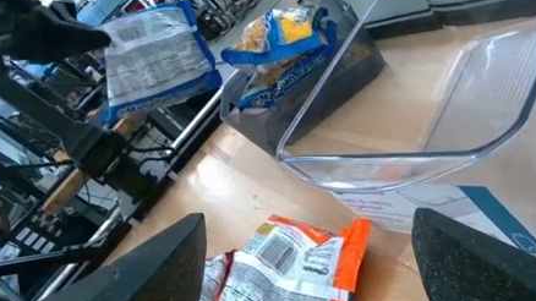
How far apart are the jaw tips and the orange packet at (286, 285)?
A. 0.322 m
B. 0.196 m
B.
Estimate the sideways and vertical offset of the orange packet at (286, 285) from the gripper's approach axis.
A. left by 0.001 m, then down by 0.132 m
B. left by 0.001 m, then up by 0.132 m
A.
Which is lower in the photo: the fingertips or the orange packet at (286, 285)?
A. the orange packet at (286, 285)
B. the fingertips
A.
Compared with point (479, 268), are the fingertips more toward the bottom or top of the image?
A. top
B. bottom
A.
